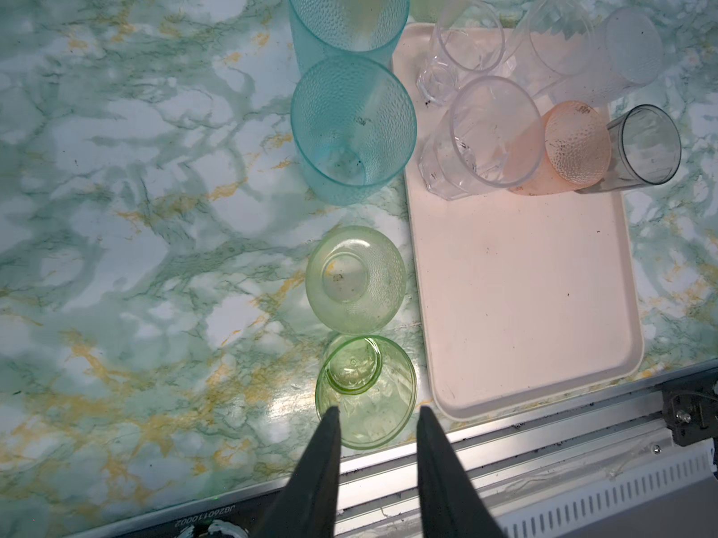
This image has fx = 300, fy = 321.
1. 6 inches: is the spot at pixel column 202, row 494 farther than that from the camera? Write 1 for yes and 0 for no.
1
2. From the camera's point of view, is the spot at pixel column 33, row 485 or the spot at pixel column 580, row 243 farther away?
spot at pixel column 580, row 243
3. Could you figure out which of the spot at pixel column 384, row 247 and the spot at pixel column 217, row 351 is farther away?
spot at pixel column 217, row 351
